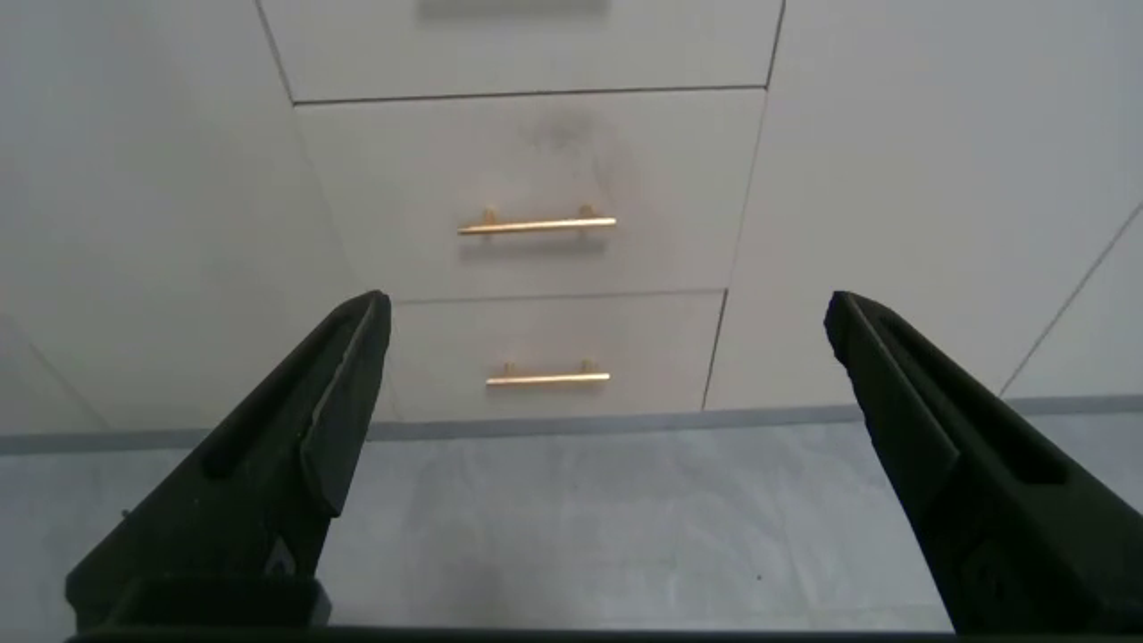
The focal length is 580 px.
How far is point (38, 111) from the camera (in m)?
0.473
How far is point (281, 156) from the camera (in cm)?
50.7
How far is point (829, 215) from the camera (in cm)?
56.0
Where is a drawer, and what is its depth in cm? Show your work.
Pixel: (640, 154)
Edges: (330, 204), (745, 188)
Span in pixels = sqrt((745 - 330)**2 + (204 - 188)**2) = 415 px
True span ~ 38.4 cm
Distance from the camera = focal length * true span / span in pixels = 580 * 38.4 / 415 = 53.7 cm
